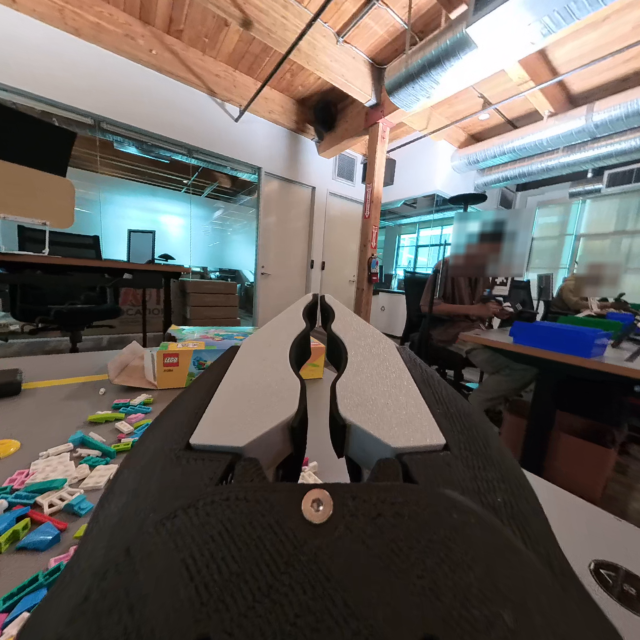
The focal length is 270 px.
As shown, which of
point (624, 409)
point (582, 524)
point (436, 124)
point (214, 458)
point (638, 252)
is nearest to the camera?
point (214, 458)

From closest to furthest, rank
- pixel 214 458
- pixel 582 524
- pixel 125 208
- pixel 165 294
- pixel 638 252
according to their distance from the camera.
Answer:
pixel 214 458 → pixel 582 524 → pixel 165 294 → pixel 125 208 → pixel 638 252

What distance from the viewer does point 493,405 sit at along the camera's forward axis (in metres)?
1.663

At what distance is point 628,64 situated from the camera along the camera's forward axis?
2.976 metres

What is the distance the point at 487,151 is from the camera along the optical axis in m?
3.927

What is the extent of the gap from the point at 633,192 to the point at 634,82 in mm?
2205

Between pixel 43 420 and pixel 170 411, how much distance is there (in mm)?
361

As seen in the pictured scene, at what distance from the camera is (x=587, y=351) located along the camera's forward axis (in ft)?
3.388

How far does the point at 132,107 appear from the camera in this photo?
3.004 m

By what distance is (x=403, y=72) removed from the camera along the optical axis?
2333 millimetres

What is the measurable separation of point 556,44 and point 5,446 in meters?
4.814

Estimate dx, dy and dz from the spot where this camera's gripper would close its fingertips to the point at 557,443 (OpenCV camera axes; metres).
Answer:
(1.101, 0.588, 1.093)

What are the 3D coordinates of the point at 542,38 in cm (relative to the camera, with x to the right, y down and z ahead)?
(152.6, -192.8, 183.9)

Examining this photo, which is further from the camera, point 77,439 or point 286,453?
point 77,439

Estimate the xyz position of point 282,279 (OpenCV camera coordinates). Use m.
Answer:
(-0.623, -0.679, 4.500)

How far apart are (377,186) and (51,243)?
11.048ft

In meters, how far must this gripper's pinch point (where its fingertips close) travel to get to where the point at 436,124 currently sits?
5.164

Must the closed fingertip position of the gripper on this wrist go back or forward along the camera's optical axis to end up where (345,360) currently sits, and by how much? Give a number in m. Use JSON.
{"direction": "back", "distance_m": 0.063}

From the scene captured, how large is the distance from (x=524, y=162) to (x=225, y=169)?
453.1 cm

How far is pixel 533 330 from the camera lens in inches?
46.15

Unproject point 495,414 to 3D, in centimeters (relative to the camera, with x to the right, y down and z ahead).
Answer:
(113.3, 61.1, 173.0)

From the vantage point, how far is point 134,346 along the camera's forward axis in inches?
19.67

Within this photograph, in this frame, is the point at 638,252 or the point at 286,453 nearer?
the point at 286,453

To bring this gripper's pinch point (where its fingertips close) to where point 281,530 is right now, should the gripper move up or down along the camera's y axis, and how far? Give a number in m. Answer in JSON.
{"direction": "down", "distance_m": 0.050}

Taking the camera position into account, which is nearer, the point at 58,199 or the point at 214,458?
the point at 214,458

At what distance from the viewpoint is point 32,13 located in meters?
2.445

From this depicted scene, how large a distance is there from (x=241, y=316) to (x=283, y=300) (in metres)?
0.740
